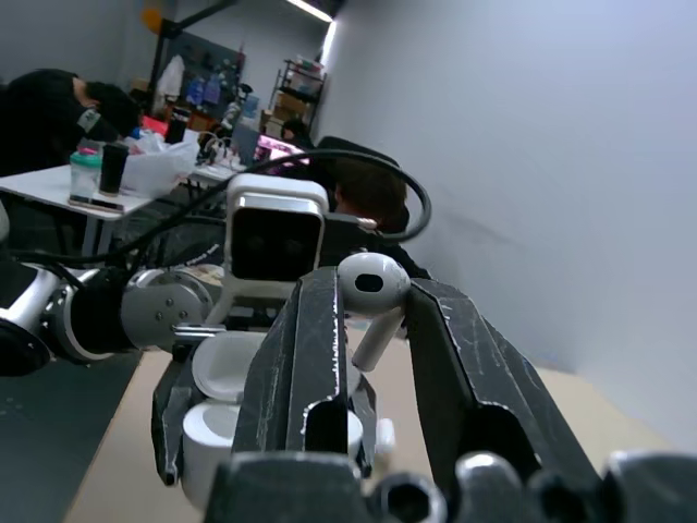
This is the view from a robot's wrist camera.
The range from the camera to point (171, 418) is 135 mm.
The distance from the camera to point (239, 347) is 172 mm.
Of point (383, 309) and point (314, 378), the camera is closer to point (314, 378).
